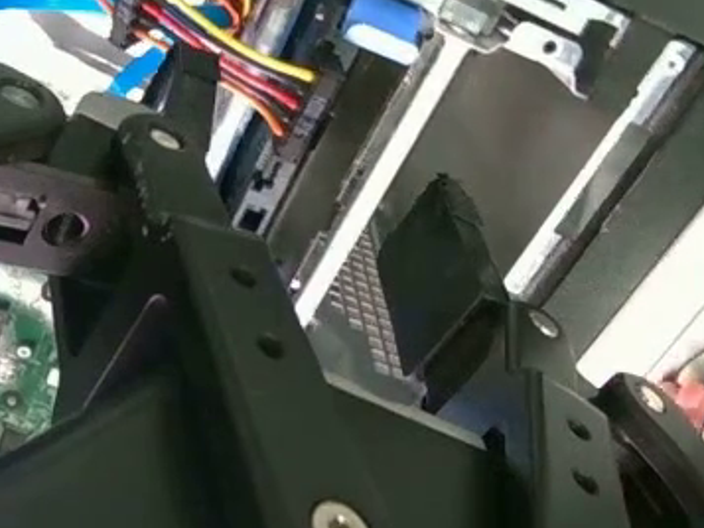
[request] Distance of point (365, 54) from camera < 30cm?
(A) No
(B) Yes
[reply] (B) Yes
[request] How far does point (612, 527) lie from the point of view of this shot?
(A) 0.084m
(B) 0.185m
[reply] (A) 0.084m
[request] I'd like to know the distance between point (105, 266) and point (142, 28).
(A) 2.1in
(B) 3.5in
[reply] (B) 3.5in
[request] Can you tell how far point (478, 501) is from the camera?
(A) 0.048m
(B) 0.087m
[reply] (B) 0.087m
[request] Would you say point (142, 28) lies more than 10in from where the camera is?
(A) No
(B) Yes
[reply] (A) No
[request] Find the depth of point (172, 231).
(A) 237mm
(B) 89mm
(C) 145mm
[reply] (B) 89mm
